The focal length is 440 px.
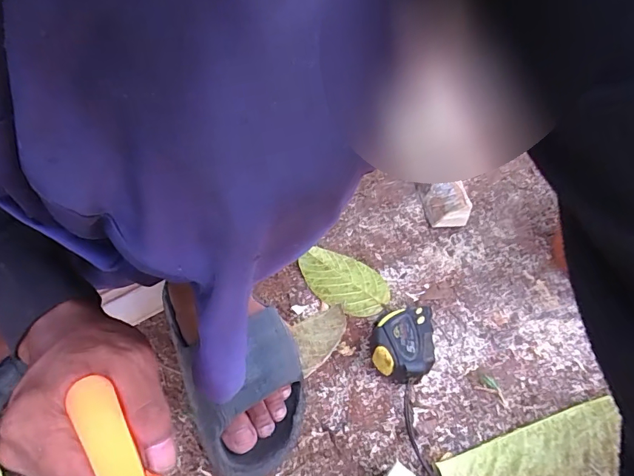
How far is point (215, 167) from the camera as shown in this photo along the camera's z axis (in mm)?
132

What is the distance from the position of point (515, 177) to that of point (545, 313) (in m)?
0.260

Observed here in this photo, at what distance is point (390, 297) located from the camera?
549mm

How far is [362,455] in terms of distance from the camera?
1.395 feet

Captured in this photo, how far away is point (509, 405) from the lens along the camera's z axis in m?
0.458

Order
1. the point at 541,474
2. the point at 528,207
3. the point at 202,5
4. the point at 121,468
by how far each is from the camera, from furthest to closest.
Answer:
1. the point at 528,207
2. the point at 541,474
3. the point at 121,468
4. the point at 202,5

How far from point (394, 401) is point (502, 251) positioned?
0.888 ft

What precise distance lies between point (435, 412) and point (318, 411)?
0.397 feet

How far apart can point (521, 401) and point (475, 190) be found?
342 millimetres

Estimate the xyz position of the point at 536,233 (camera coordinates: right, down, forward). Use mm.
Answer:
(312, -6, 629)

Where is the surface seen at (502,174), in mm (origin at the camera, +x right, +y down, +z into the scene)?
(301, -103, 716)

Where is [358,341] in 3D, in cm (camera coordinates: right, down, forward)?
(4.8, 12.0, 50.8)

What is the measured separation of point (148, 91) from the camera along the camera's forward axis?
0.118 metres

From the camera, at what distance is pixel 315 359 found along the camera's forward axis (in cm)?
48.8

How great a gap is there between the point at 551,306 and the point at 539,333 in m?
0.049

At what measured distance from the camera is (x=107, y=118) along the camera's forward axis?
13.3 cm

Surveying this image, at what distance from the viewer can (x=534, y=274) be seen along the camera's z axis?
575mm

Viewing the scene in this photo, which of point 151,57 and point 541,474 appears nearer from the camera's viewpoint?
point 151,57

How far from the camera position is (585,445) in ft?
1.381

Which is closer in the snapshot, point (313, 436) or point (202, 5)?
point (202, 5)

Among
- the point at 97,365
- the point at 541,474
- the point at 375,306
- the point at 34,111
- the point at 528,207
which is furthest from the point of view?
the point at 528,207

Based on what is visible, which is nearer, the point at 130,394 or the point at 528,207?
the point at 130,394

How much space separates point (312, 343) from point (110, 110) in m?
0.405
